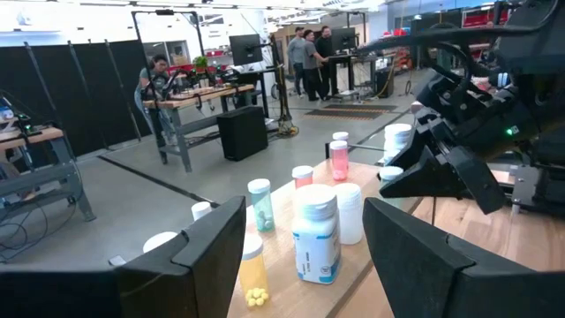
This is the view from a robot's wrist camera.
(1) In a horizontally mirrored copy of this shot, the white cylinder @ x=348, y=190 sits on which side of the bottle @ x=259, y=185, left or right?
Solution: left
(2) Camera's view: is leftward or rightward the way to push the white cylinder @ x=348, y=190 so it ends up touching the bottle @ x=259, y=185?
Solution: leftward
